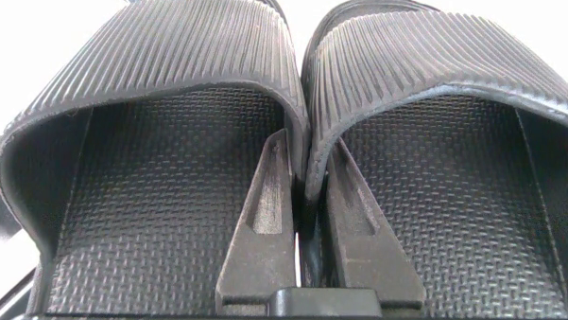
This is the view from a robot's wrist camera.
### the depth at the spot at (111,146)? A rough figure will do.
I'd estimate 14 cm.

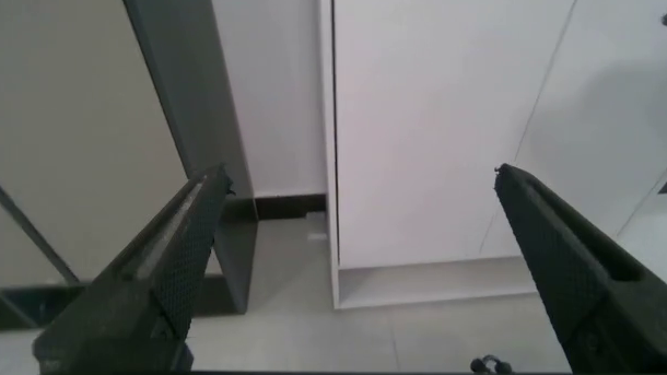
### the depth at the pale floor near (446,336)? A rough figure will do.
I'd estimate 50 cm.

